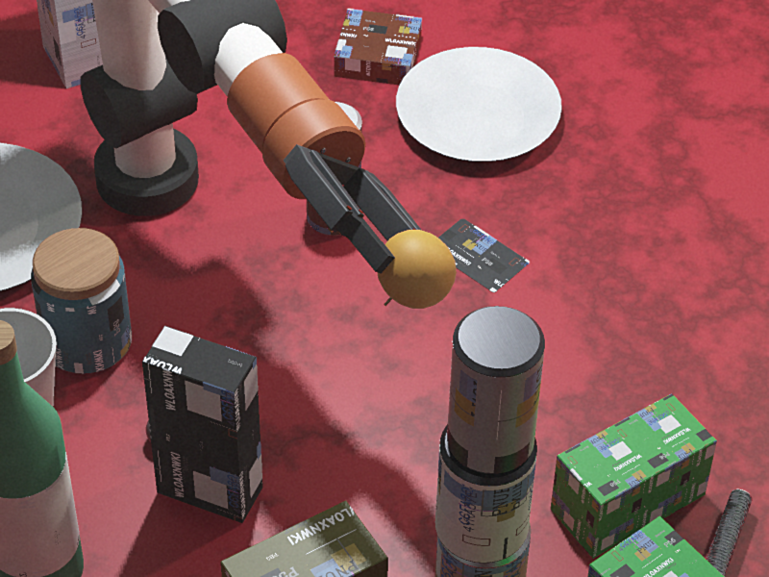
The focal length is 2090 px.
(1) How far away from the viewer does the jar located at (83,298) sit in feet?
Solution: About 6.0 feet.
(2) Ranking the can located at (483,508) and the plate located at (479,104) by distance from the camera, which comes out farther?
Solution: The plate.
(3) Ranking point (48,515) and the card located at (482,255) by distance from the camera, which comes out farther?
Solution: The card located at (482,255).
(4) Which of these is closer to the viewer: point (11,225) or point (626,504)?
Solution: Point (626,504).
(5) What's the distance to point (312,148) from the camera position in feet?
Solution: About 5.5 feet.
(6) Checking: how far is the can located at (483,508) from the jar located at (83,298) in feet?
Solution: About 1.5 feet.
(7) What distance is point (454,98) from the camera at in feet?
Solution: About 7.0 feet.
(8) Guess how far point (258,156) is from the lens. Answer in feet.
Solution: About 6.9 feet.
